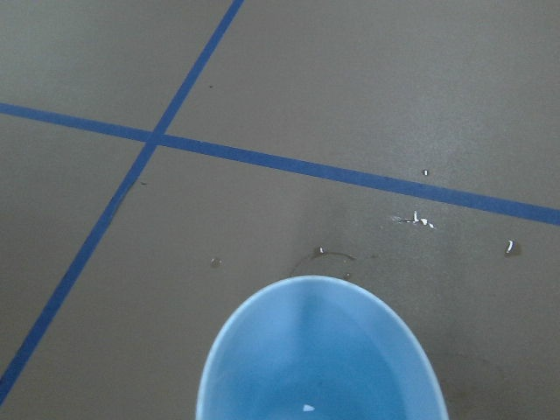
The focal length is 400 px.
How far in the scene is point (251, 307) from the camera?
0.522 ft

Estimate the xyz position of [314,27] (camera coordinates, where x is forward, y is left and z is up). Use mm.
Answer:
(333, -28, 149)

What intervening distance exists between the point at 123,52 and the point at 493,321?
0.348 meters

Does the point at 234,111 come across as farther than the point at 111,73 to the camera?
No

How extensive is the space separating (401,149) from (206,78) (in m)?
0.164

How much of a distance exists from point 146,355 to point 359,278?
0.409ft

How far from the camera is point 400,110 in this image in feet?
0.911

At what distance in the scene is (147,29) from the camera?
0.367 metres

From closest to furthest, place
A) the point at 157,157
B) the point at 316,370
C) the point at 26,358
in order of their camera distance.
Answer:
the point at 316,370 → the point at 26,358 → the point at 157,157

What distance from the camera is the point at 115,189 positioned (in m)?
0.282

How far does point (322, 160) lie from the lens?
0.876 ft

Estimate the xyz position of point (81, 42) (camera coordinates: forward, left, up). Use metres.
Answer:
(0.373, 0.184, 0.154)

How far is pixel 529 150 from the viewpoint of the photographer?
248mm

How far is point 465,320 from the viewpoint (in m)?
0.206

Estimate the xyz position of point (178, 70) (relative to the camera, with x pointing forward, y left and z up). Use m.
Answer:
(0.333, 0.084, 0.114)

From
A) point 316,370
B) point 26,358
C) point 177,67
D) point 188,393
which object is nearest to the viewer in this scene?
point 316,370

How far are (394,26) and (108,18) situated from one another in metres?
0.265

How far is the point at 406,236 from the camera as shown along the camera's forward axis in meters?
0.232

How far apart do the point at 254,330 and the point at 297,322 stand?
0.019 metres

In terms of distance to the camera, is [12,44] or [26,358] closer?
[26,358]

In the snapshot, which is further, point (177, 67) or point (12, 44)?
point (12, 44)

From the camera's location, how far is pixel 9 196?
0.964ft

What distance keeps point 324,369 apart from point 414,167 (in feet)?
0.450
